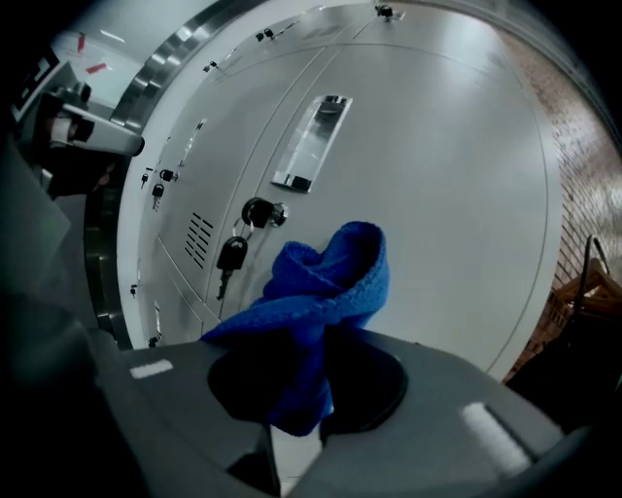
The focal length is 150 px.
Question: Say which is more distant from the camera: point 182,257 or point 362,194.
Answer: point 182,257

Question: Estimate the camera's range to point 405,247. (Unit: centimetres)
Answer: approx. 9 cm

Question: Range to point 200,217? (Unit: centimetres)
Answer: approx. 17 cm

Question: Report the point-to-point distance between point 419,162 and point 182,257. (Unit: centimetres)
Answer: approx. 31 cm

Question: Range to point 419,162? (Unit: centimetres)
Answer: approx. 8 cm

